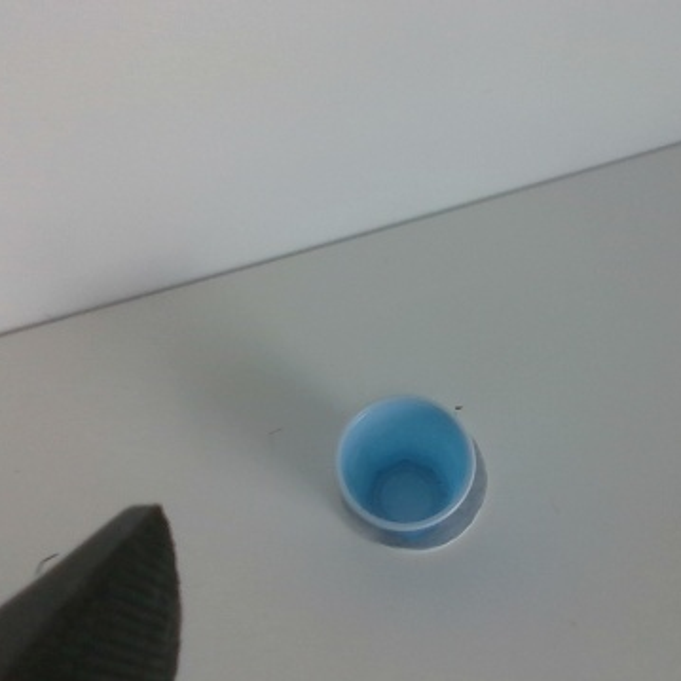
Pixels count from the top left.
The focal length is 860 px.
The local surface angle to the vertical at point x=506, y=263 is 90 degrees.
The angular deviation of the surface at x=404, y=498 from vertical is 86 degrees.
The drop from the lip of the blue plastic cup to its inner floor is 7 cm.
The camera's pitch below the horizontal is 62 degrees.
